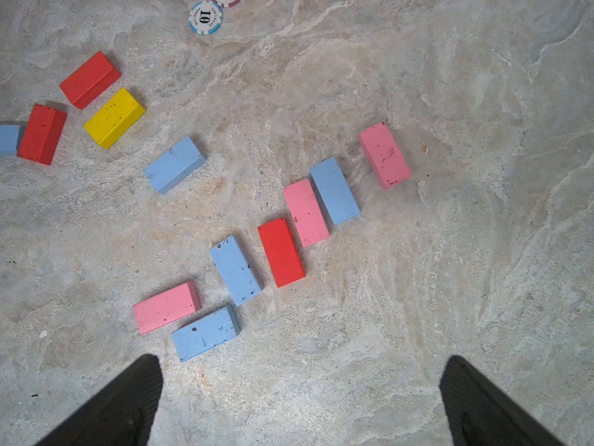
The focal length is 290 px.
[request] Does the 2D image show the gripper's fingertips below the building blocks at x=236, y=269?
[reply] Yes.
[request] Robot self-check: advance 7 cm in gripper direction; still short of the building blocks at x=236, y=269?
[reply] Yes.
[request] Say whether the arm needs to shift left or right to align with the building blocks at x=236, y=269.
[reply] Left.
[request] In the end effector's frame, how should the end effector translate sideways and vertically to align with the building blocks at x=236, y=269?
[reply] Left by 6.4 cm, down by 10.1 cm.
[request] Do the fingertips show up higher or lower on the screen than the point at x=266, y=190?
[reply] Lower.
